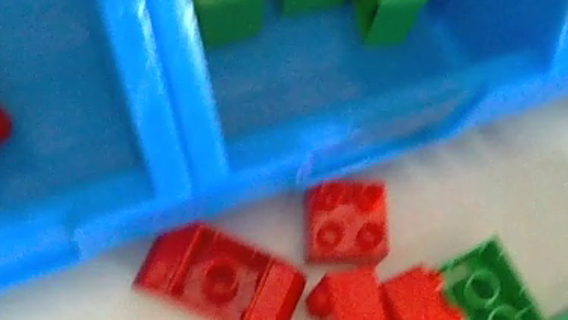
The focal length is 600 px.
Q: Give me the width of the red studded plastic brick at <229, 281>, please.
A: About 0.031m.
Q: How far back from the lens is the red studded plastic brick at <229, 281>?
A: Depth: 0.227m.
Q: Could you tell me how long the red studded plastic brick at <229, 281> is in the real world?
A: Roughly 0.059m at its longest.
